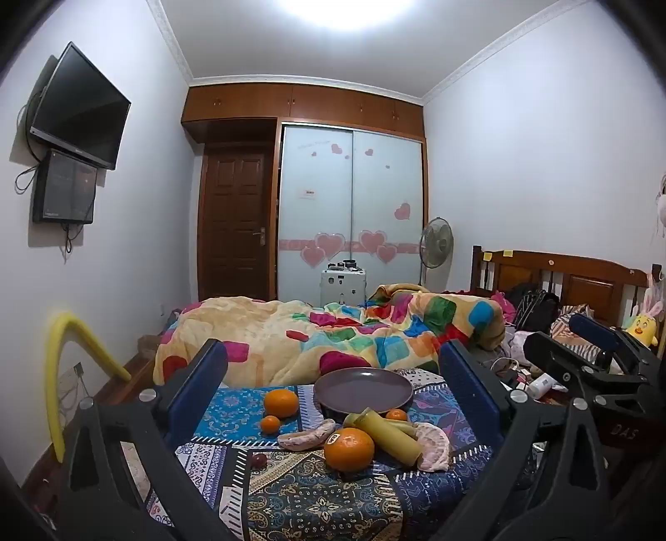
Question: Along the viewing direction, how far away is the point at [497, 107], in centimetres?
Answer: 134.9 centimetres.

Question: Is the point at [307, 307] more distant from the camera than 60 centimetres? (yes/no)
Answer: Yes.

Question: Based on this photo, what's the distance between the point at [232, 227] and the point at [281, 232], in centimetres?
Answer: 81.7 centimetres.

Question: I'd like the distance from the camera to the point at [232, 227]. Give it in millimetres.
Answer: 2733 millimetres.

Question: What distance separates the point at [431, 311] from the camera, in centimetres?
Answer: 96.4 centimetres.

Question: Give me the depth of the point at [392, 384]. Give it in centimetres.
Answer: 49.2 centimetres.

